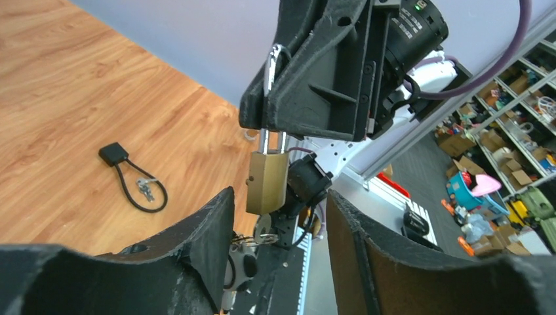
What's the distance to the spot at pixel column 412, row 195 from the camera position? The camera is 115.6 inches from the spot at pixel column 412, row 195.
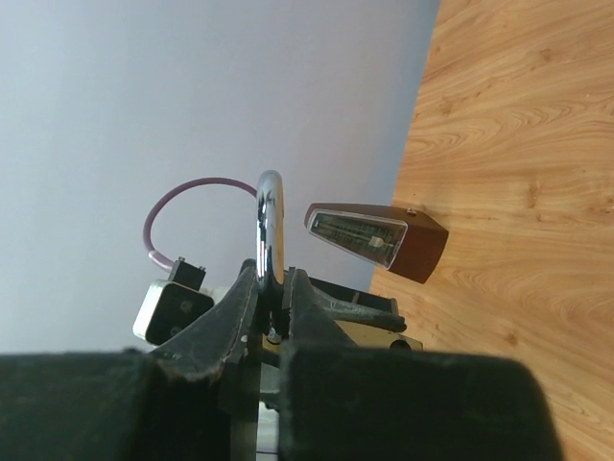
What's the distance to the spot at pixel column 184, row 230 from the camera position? The camera is 29.2 inches from the spot at pixel column 184, row 230.
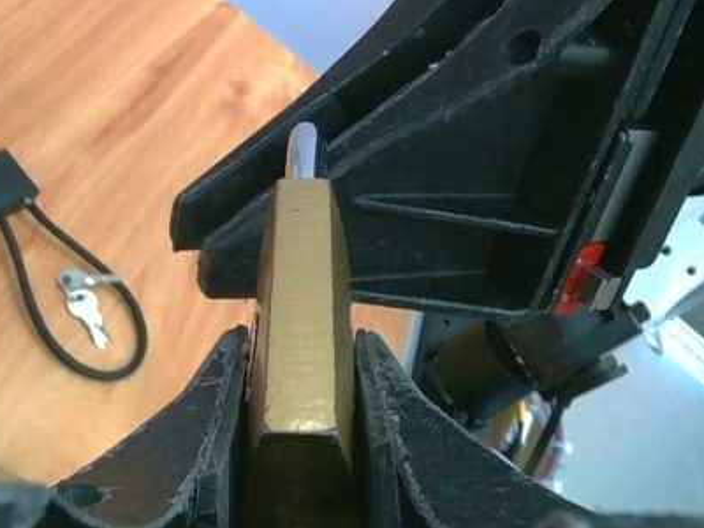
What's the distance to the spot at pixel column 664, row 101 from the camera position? The camera is 6.5 inches from the spot at pixel column 664, row 101.
